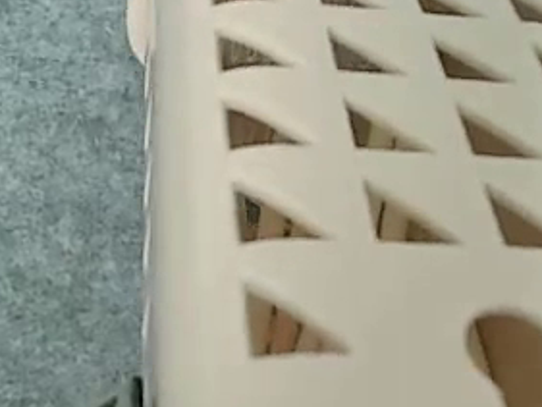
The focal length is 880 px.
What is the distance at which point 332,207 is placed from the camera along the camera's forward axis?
113 millimetres

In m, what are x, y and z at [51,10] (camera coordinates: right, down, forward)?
(-0.056, -0.049, 0.228)

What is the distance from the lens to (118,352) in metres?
0.223

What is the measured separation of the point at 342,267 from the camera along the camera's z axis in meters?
0.106

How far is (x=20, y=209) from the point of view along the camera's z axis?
0.727 ft

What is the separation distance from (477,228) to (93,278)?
13.3 cm

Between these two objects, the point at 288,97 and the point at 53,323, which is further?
the point at 53,323

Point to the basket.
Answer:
(496,226)

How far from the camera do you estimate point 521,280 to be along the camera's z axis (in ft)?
0.348

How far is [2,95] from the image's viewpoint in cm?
22.4

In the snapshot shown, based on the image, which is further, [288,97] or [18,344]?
[18,344]

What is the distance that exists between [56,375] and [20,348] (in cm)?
1.2

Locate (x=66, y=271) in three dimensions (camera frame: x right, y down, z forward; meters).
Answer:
(-0.052, 0.017, 0.222)

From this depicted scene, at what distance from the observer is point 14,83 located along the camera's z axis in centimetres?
22.5

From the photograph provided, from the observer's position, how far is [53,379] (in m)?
0.219

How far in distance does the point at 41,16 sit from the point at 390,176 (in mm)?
139
